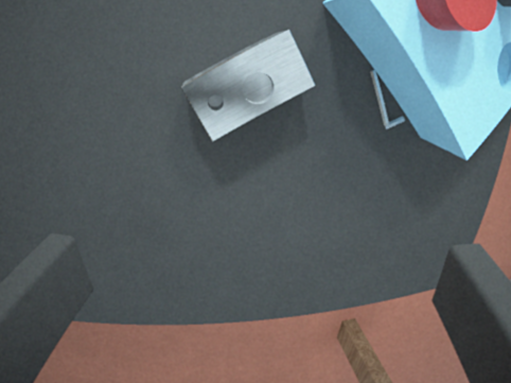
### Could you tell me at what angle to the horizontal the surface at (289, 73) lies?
0 degrees

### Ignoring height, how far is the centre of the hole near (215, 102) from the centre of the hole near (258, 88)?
3 cm

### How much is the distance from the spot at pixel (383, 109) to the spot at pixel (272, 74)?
11 cm

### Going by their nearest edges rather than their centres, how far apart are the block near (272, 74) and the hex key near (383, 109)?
6 cm

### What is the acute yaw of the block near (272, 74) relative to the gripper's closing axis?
26 degrees

